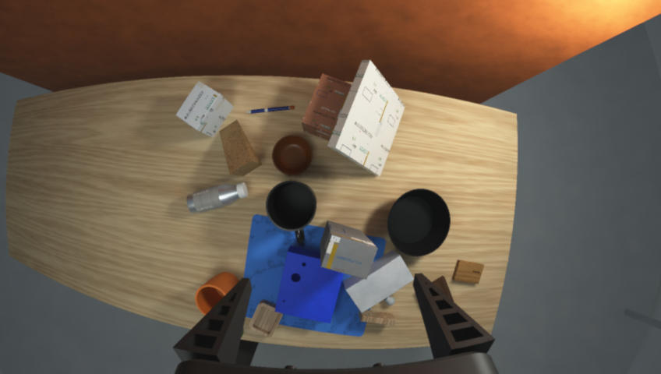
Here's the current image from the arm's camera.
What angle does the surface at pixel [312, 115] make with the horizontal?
0°
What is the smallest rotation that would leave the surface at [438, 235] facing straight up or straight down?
73°
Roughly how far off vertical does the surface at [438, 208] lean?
17°
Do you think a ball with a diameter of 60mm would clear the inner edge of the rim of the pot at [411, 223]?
Yes
